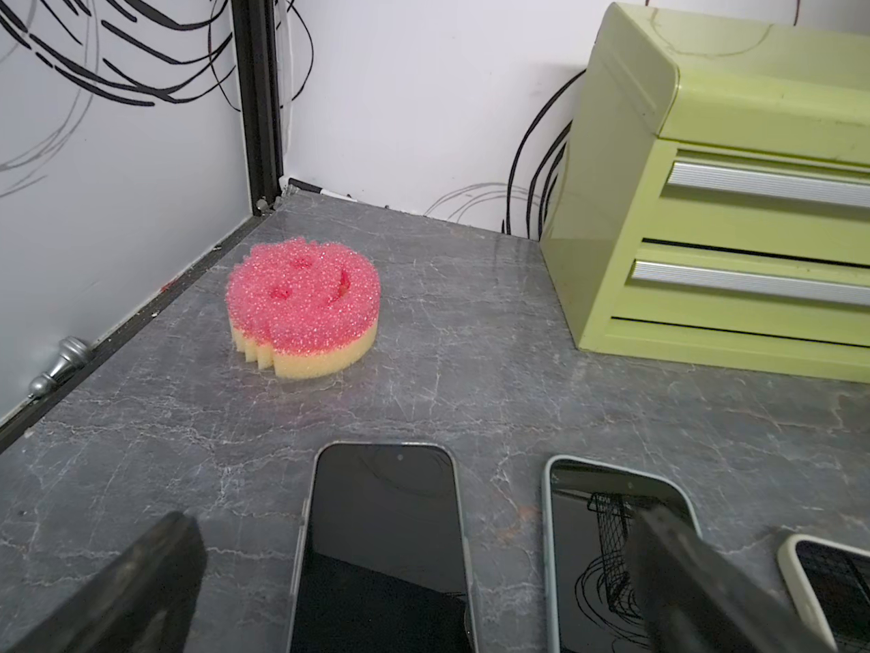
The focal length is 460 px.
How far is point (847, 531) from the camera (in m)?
0.241
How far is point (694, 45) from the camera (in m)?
0.275
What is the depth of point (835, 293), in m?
0.301
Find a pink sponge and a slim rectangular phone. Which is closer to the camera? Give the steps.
Pink sponge: pixel (301, 289), depth ≈ 29.7 cm
Slim rectangular phone: pixel (383, 582), depth ≈ 19.4 cm
Comparison: 19.4 < 29.7
Closer: slim rectangular phone
